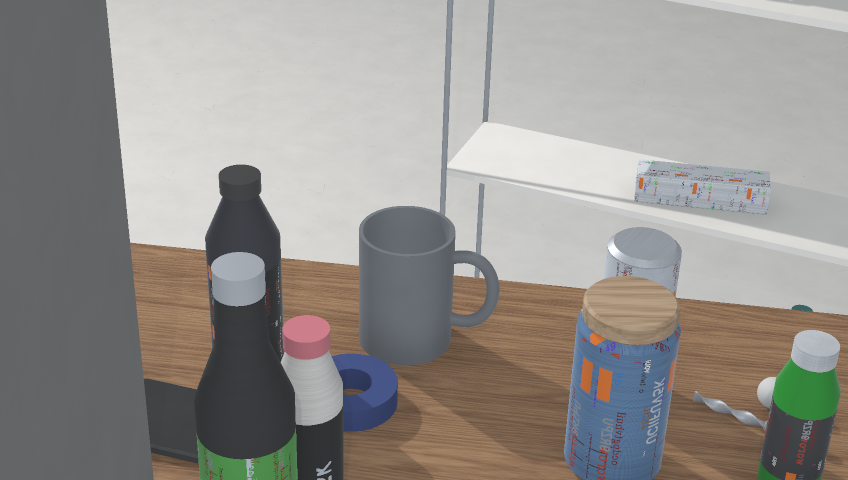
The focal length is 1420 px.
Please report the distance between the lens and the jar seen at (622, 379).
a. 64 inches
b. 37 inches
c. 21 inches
b.
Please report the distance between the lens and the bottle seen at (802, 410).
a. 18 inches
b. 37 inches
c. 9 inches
b.
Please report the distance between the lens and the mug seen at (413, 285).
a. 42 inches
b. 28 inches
a.
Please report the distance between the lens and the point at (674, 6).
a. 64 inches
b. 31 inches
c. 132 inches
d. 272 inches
c.
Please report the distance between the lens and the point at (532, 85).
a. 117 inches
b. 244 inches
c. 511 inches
a.
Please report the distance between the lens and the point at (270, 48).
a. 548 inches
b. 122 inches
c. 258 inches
b.
